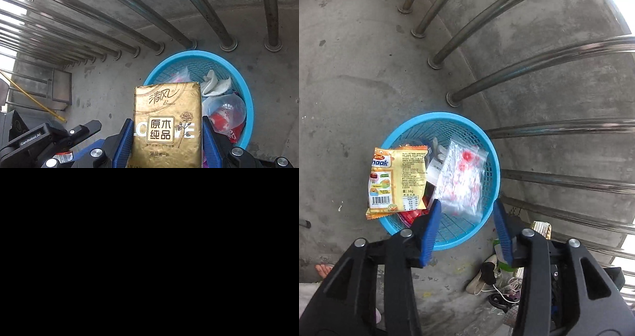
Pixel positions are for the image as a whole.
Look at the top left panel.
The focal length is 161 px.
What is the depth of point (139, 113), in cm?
11.3
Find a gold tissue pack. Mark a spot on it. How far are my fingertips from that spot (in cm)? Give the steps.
Where the fingertips would meet: pixel (168, 126), depth ≈ 12.9 cm
Gold tissue pack: pixel (167, 132), depth ≈ 10.2 cm
Ahead = object depth - fingertip depth = 10.2 - 12.9 = -2.7 cm
Right of the fingertips ≈ -0.1 cm
Down from the fingertips ≈ -0.4 cm
Distance = √(ahead² + right² + down²) = √((-2.7)² + (-0.1)² + (-0.4)²) = 2.7 cm
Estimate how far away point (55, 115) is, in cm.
114.7
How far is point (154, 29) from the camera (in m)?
0.712
